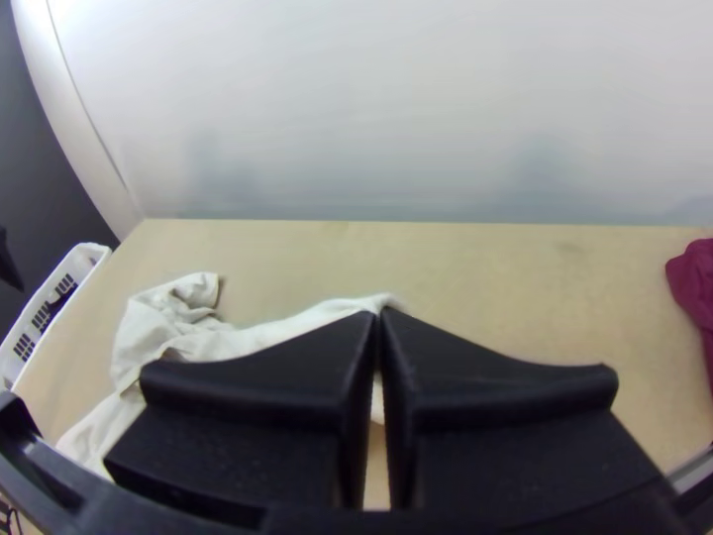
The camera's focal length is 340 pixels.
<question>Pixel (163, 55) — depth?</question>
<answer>20.3 inches</answer>
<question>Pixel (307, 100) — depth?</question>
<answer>19.4 inches</answer>
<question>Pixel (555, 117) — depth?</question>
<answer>14.3 inches</answer>
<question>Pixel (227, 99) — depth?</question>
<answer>21.5 inches</answer>
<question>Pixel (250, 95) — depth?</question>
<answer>20.6 inches</answer>
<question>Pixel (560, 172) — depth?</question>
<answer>16.4 inches</answer>
